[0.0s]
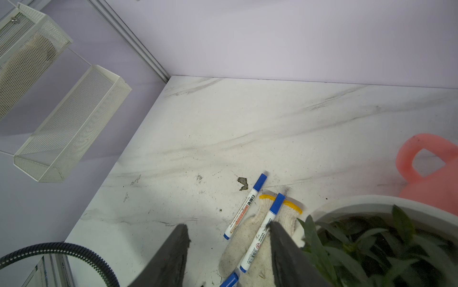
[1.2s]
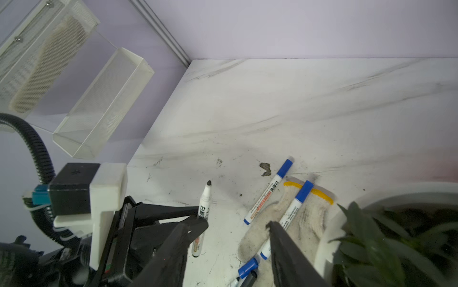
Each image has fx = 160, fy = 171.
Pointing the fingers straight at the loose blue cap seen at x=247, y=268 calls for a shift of 3.8 centimetres right and 21.2 centimetres down.
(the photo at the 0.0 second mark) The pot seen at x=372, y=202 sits 13.4 centimetres from the gripper's fingertips.
